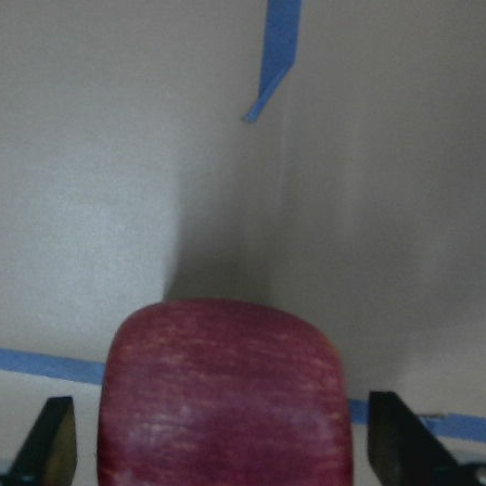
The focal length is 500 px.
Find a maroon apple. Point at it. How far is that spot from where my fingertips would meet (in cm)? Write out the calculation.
Where the fingertips would meet: at (218, 407), depth ≈ 16.0 cm
Maroon apple: at (224, 391), depth ≈ 11.8 cm
Ahead = object depth − fingertip depth = 11.8 − 16.0 = -4.2 cm
Right of the fingertips ≈ -0.2 cm
Down from the fingertips ≈ -1.9 cm
Straight-line distance = √(ahead² + right² + down²) = √((-4.2)² + (-0.2)² + (-1.9)²) = 4.6 cm
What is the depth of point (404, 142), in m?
0.154
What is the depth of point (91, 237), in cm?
18.1
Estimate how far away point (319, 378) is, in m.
0.122
